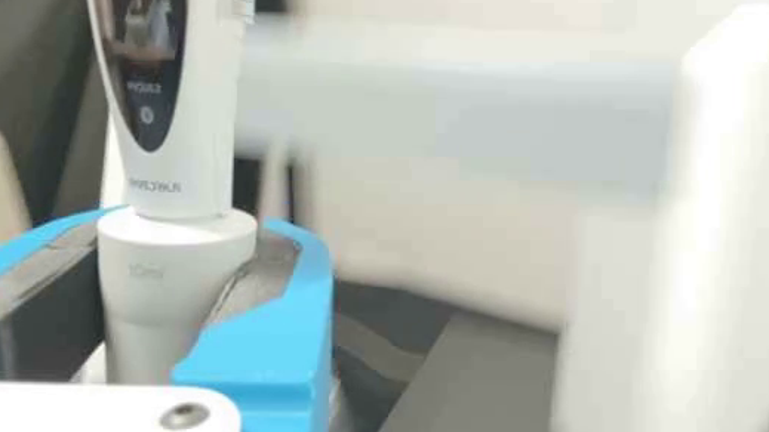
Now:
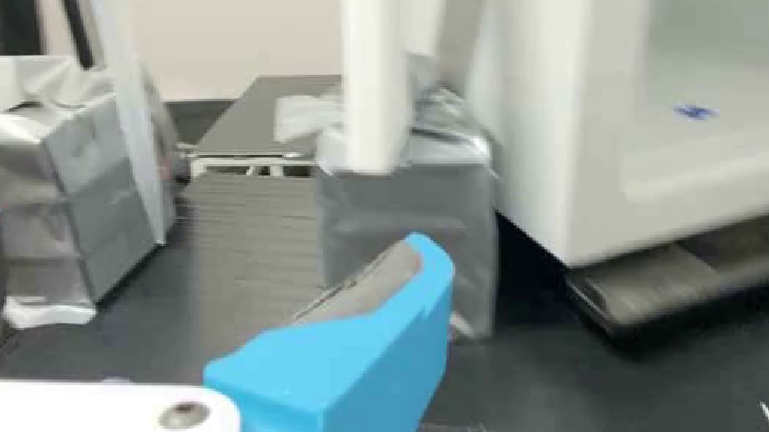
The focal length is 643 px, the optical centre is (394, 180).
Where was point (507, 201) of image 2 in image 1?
out of view
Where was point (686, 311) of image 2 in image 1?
out of view
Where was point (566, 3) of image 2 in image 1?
out of view
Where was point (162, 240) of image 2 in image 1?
out of view
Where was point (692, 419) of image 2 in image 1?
out of view
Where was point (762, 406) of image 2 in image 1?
out of view
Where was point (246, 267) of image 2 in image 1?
out of view
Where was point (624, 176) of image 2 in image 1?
out of view
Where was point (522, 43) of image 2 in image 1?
out of view
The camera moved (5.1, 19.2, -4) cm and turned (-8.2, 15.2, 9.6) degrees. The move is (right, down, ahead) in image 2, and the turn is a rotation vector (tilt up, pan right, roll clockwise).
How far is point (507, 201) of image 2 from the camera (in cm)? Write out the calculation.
In image 1: out of view, so can't triangulate
Depth by eye ~ 39.7 cm
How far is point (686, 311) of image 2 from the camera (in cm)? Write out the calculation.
In image 1: out of view, so can't triangulate
Depth by eye ~ 36.7 cm
